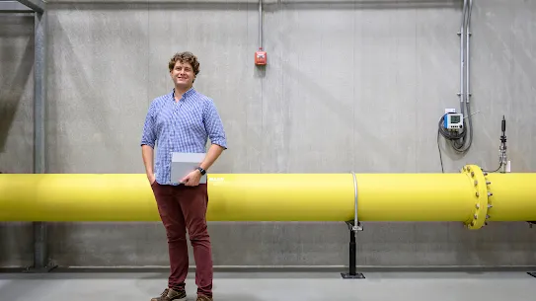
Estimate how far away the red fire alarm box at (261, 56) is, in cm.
290.2
